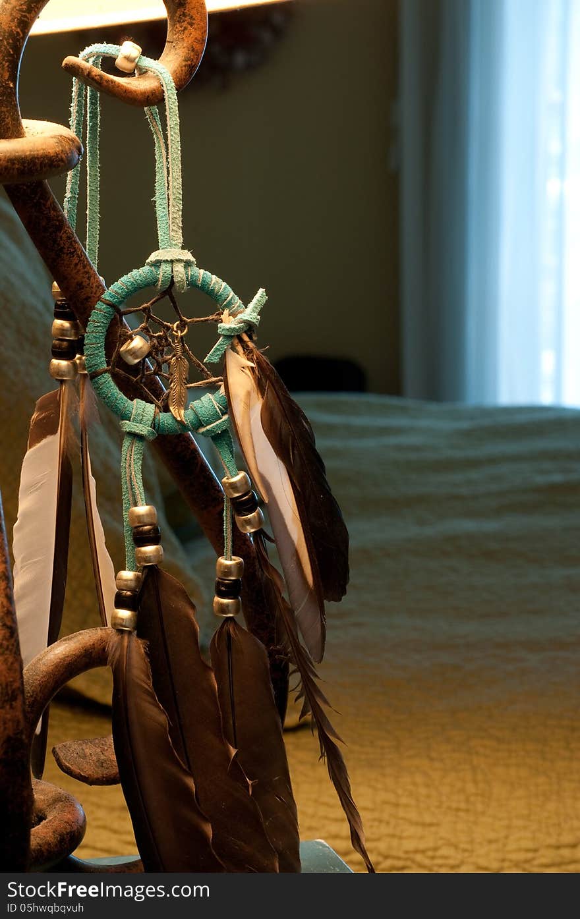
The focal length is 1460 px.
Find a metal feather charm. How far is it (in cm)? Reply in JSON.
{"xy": [178, 381], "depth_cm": 46.5}
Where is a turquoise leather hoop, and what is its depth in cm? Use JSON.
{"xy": [97, 358], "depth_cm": 45.9}
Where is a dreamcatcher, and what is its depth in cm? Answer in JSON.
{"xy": [149, 616], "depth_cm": 45.9}
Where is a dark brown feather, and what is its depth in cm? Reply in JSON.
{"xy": [36, 434], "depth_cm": 50.3}
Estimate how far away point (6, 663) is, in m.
0.41
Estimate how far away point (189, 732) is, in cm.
45.9
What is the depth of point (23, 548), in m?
0.51
